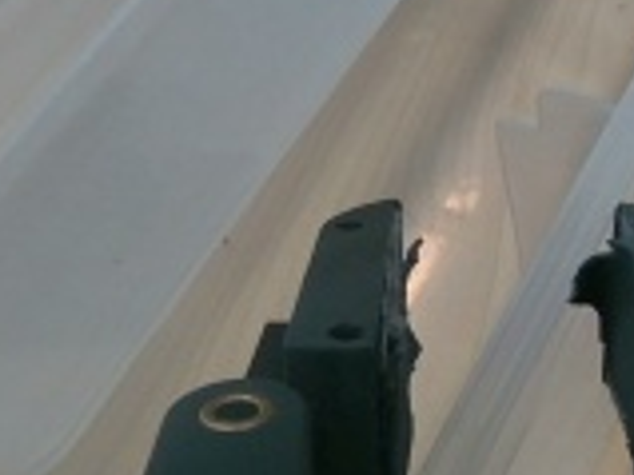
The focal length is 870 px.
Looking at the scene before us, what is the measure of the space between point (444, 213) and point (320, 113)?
5.6 cm

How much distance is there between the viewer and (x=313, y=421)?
3.22 inches

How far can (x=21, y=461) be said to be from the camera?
22.2 cm

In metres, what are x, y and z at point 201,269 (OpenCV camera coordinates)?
(-0.030, 0.009, 0.242)

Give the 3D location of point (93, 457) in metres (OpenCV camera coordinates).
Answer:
(-0.054, 0.054, 0.218)

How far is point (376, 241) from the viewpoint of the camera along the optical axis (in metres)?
0.101

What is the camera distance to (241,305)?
0.232 meters

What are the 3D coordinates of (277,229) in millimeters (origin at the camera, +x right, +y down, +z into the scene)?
(-10, -2, 244)

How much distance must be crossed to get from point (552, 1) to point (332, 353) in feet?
0.714

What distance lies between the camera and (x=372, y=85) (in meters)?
0.266

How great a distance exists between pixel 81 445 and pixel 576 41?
0.178 meters

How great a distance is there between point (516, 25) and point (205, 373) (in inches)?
5.55

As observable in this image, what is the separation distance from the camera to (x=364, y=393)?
81mm

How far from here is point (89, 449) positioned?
0.722 ft

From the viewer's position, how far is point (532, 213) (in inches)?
8.81

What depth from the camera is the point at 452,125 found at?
249 millimetres

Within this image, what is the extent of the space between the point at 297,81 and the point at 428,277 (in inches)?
3.35
